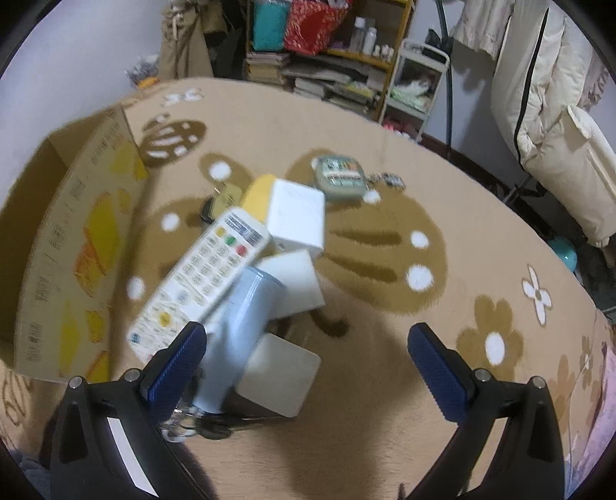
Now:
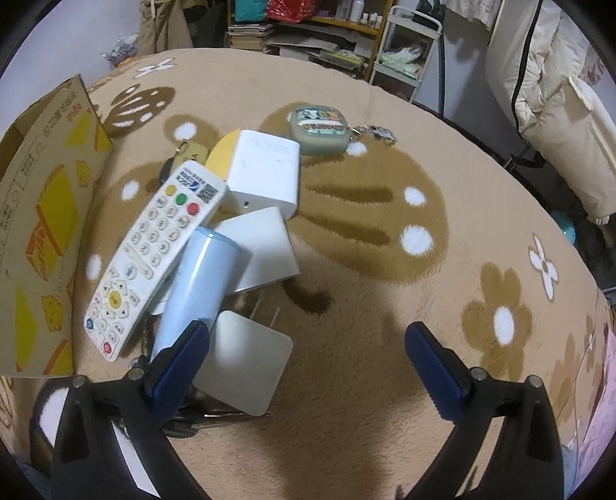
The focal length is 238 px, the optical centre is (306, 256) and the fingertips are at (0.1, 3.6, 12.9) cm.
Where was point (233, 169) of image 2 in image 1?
[271, 217]
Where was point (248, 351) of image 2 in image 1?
[283, 366]
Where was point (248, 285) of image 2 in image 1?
[285, 313]
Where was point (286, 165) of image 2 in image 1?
[314, 214]
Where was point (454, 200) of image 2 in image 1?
[453, 241]
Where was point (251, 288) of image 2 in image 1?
[286, 316]
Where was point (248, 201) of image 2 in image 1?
[283, 243]
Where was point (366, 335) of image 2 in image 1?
[377, 356]
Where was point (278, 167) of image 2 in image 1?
[308, 215]
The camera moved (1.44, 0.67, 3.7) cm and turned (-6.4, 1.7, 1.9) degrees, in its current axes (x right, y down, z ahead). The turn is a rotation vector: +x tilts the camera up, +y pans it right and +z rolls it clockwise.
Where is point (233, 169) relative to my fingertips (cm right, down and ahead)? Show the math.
Match in image 1: (271, 217)
Lens distortion: too large to triangulate
Depth by eye ≈ 14.8 cm
Right of the camera ≈ -4.9 cm
Down from the camera ≈ -5.8 cm
Offset = (right, down, depth) - fingertips = (-4.9, -5.8, 14.8) - (0.1, 3.6, 12.9) = (-5.0, -9.4, 1.9) cm
Between the fingers? no
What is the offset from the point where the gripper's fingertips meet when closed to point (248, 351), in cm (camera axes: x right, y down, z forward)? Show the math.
Match in image 1: (283, 366)
Lens distortion: too large to triangulate
Depth by eye ≈ 11.8 cm
Right of the camera ≈ -3.2 cm
Down from the camera ≈ 5.2 cm
Offset = (right, down, depth) - fingertips = (-3.2, 5.2, 11.8) - (0.1, 3.6, 12.9) = (-3.3, 1.6, -1.1) cm
Between the fingers? maybe
